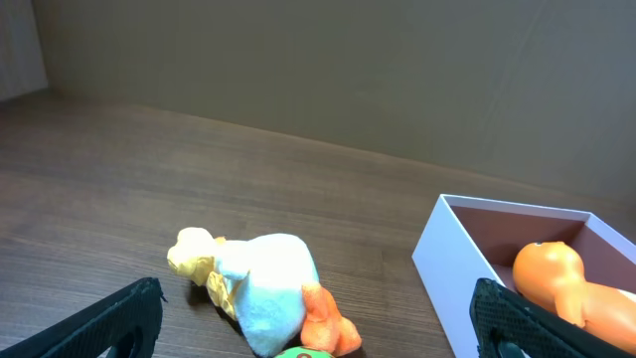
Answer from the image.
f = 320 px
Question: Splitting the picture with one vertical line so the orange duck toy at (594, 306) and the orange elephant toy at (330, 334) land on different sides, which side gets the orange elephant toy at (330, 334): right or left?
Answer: left

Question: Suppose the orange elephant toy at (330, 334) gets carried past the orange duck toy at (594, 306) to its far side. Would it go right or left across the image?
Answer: right

